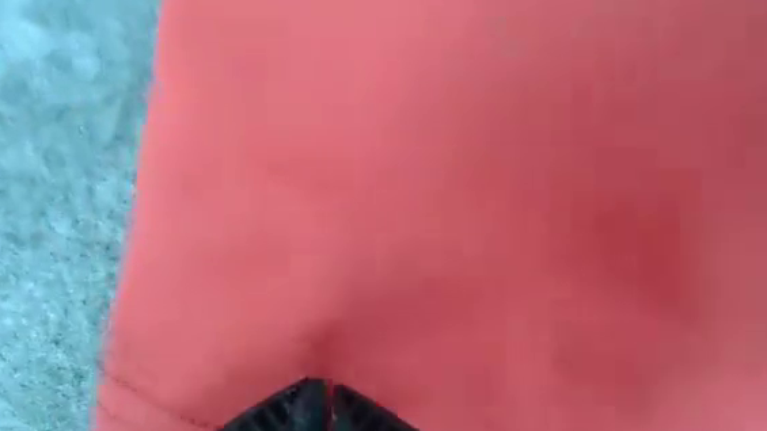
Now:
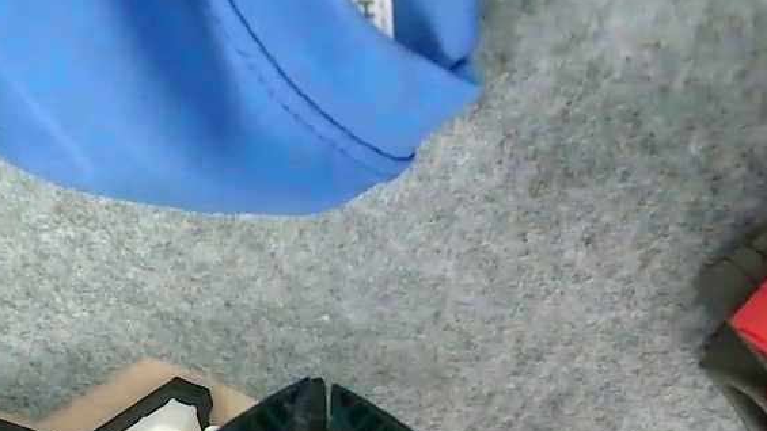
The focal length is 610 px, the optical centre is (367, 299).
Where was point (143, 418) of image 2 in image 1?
out of view
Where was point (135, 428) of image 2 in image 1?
out of view
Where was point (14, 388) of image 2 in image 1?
out of view
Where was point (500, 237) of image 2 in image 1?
out of view
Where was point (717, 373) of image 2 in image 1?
out of view
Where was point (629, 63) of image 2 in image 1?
out of view
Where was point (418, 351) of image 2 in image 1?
out of view
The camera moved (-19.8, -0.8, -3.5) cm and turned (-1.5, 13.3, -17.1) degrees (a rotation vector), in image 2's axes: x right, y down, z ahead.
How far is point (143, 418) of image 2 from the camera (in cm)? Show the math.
In image 1: out of view, so can't triangulate
Estimated depth ≈ 22.4 cm
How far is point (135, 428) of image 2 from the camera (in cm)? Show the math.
In image 1: out of view, so can't triangulate
Estimated depth ≈ 22.3 cm
